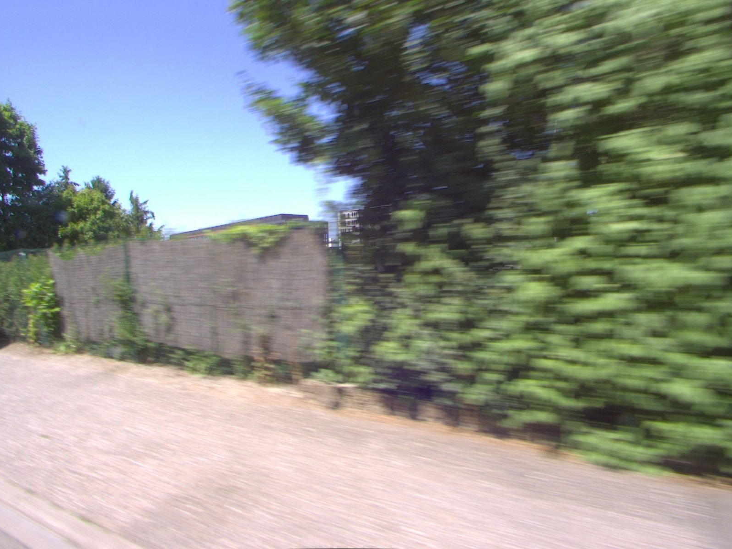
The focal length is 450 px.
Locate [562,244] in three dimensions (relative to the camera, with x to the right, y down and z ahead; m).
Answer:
(1.38, -0.20, 3.25)

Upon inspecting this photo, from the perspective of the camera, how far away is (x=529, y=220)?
3.46 m

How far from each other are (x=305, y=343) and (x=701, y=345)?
132 inches

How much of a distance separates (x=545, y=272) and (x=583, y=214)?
0.48m

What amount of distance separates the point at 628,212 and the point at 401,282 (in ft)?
5.89

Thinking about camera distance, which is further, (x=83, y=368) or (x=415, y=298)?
(x=83, y=368)

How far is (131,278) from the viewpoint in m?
6.47

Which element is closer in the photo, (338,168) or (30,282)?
(338,168)

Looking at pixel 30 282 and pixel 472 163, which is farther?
pixel 30 282

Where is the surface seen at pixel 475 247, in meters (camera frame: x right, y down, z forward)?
(0.85, -0.20, 3.55)

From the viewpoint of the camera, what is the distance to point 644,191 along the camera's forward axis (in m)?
3.03

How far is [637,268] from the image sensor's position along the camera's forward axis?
314cm

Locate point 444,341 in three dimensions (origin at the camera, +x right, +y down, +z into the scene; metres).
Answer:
(0.69, 0.57, 4.00)

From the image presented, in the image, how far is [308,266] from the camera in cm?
478

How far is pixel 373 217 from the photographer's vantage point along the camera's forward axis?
416 centimetres

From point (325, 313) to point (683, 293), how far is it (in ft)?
9.80

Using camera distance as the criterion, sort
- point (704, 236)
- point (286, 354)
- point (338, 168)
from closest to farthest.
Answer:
point (704, 236) → point (338, 168) → point (286, 354)

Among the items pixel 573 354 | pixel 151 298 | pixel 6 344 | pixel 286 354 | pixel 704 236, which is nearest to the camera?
pixel 704 236

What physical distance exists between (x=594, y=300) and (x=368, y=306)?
188 centimetres

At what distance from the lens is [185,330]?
19.3ft

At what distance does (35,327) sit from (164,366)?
3921 mm

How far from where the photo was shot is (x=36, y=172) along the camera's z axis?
95.0 feet

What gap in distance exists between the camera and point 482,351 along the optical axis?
3.59 m
